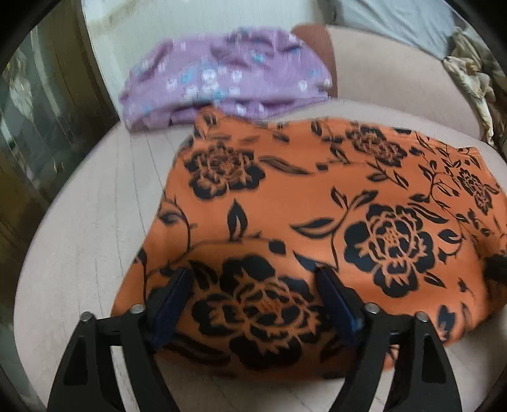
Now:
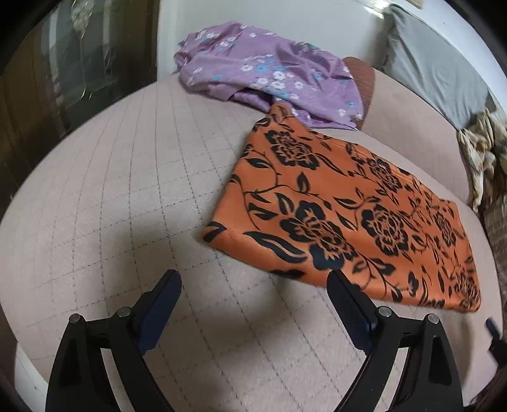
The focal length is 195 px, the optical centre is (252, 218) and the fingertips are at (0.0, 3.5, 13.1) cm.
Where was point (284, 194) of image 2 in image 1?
[198, 260]
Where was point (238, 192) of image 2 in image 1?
[138, 278]
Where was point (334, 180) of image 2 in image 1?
[291, 192]
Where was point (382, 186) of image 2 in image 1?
[376, 165]
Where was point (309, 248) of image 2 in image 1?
[230, 346]
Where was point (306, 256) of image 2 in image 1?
[227, 356]
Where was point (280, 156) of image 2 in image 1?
[203, 189]
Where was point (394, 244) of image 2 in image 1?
[410, 268]
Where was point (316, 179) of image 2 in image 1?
[258, 205]
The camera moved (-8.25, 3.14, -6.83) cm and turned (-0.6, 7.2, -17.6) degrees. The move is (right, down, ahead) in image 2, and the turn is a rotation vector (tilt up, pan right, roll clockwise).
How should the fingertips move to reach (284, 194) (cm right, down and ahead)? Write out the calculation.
Same point in image 1: (198, 260)
Lens distortion: small
Without the rotation = (198, 260) rotated by (0.6, -7.2, 17.6) degrees = (160, 237)
Shift in x = 160 − 284 = -124 px
Pixels from centre = 160 − 252 = -92 px
Depth = (focal length × move right − pixels from centre × move ahead) / shift = (195 × (-8.25) − (-92) × (-6.83)) / (-124) = (-1608.75 − 628.36) / (-124) = -2237.11 / (-124) = 18.0 cm
Right of the camera = (x − centre x) × depth / focal length = (284 − 252) × 18.0 / 195 = 3.0 cm
Down from the camera = (y − centre y) × depth / focal length = (194 − 218) × 18.0 / 195 = -2.2 cm
Offset = (right, down, depth) − fingertips = (3.0, -2.2, 18.0) − (0.0, 3.5, 13.1) = (3.0, -5.7, 4.9) cm
Would closing now pinch that exact spot? no
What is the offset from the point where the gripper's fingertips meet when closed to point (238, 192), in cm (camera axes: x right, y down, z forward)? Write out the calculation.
Same point in image 1: (138, 278)
Lens distortion: too large to triangulate
Depth by eye ≈ 16.3 cm
Right of the camera = (x − centre x) × depth / focal length = (238 − 252) × 16.3 / 195 = -1.2 cm
Down from the camera = (y − centre y) × depth / focal length = (192 − 218) × 16.3 / 195 = -2.2 cm
Offset = (right, down, depth) − fingertips = (-1.2, -2.2, 16.3) − (0.0, 3.5, 13.1) = (-1.2, -5.7, 3.2) cm
Would closing now pinch that exact spot? no
